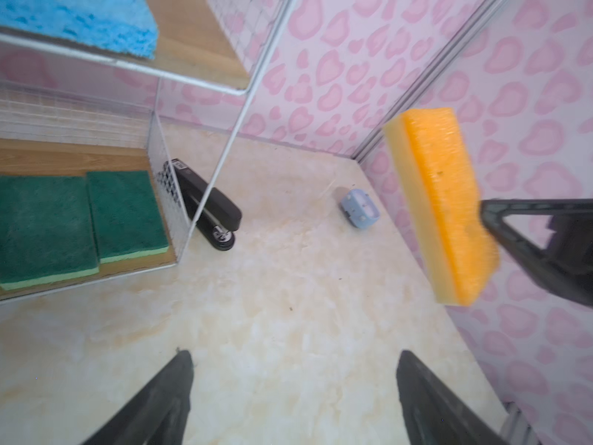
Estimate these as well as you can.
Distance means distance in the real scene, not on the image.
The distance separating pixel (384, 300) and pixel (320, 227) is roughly 0.196m.
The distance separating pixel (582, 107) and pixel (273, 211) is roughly 0.638m.
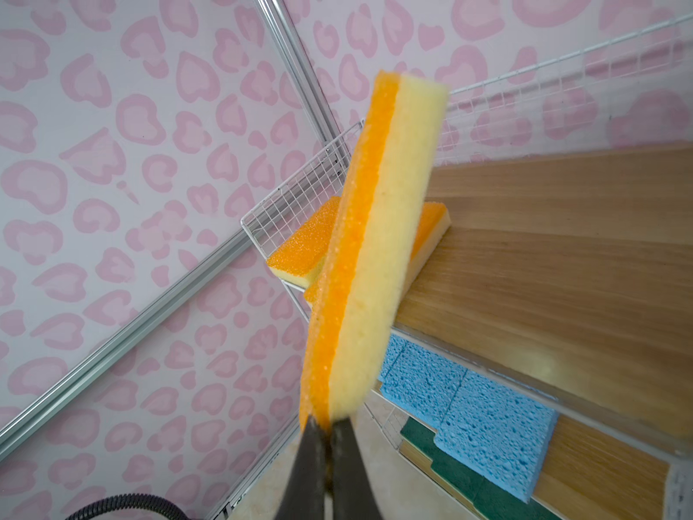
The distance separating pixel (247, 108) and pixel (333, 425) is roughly 0.587m.
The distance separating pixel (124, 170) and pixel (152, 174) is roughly 0.040m.
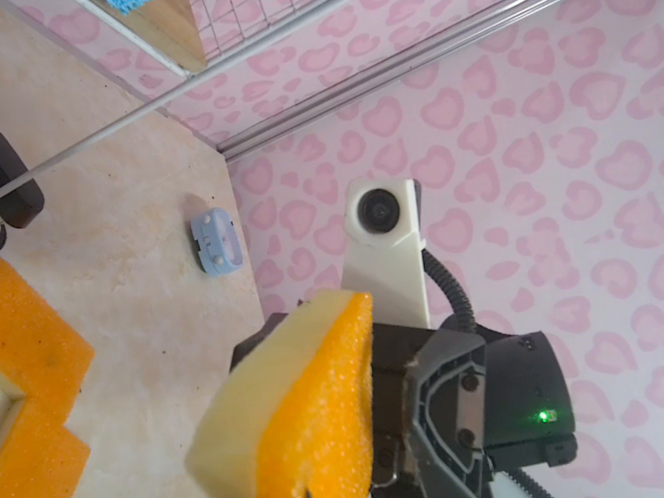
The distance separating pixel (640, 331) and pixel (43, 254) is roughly 0.804m.
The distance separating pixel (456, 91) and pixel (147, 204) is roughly 0.564m.
